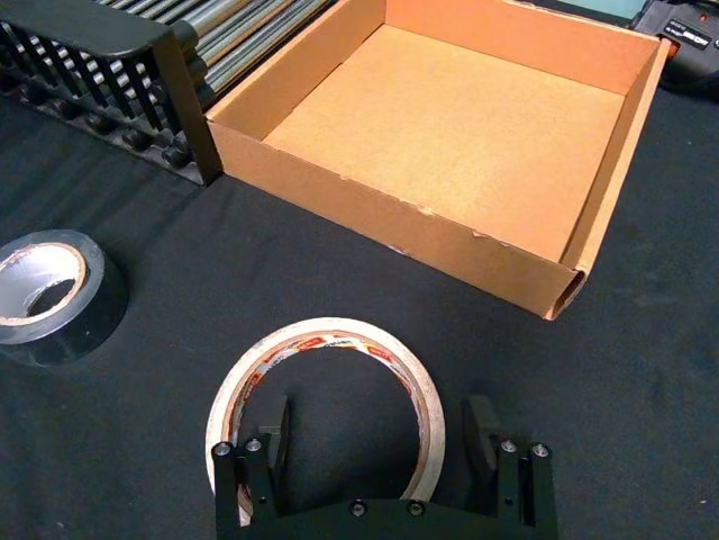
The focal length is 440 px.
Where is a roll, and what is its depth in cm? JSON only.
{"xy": [51, 312], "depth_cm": 18.4}
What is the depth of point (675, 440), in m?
0.17
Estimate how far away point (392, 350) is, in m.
0.19
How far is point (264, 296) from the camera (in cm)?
21.5
